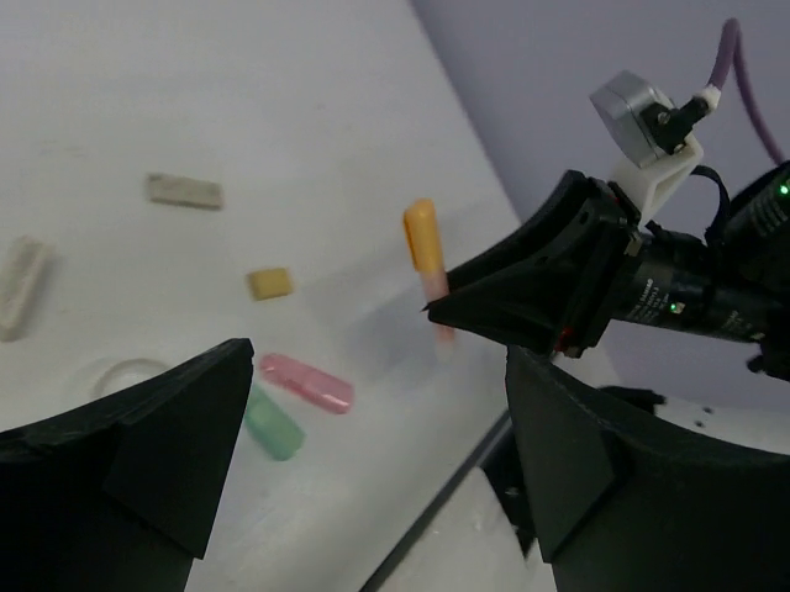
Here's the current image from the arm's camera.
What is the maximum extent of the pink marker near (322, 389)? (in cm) Approximately 8.6 cm
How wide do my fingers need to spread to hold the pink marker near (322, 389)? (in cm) Approximately 2.4 cm
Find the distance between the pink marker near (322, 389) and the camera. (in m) Approximately 0.394 m
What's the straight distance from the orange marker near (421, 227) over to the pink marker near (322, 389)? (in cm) Approximately 17.5 cm
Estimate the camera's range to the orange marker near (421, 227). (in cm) Approximately 28.6 cm
